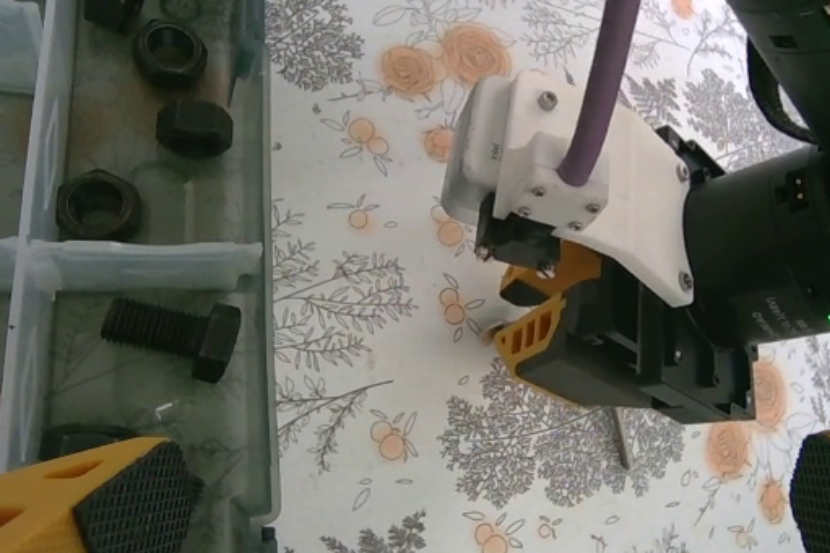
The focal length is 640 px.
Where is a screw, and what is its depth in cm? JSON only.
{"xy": [135, 324], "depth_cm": 20.7}
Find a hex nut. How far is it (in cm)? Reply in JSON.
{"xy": [171, 56], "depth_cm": 25.2}
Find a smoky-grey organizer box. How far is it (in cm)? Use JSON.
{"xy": [38, 350], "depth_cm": 18.7}
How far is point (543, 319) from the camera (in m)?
0.23
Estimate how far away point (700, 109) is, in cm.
40.0
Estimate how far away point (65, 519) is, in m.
0.07
